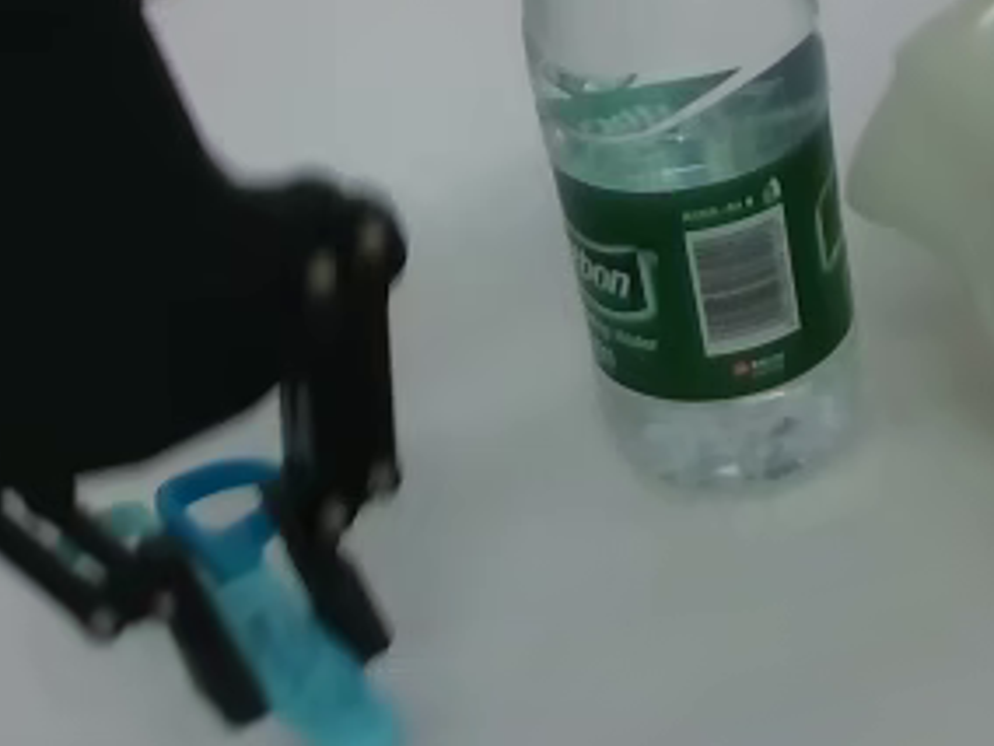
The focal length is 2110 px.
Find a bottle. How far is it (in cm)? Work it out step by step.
Pixel: (680, 75)
Endpoints: (535, 80), (819, 40)
Span in pixels = sqrt((819 - 535)**2 + (80 - 40)**2) = 287 px
Real span ~ 5.7 cm
Depth = focal length * real span / span in pixels = 2110 * 5.7 / 287 = 41.9 cm
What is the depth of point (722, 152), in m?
0.418
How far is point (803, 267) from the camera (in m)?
0.438
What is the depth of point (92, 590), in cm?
35.1
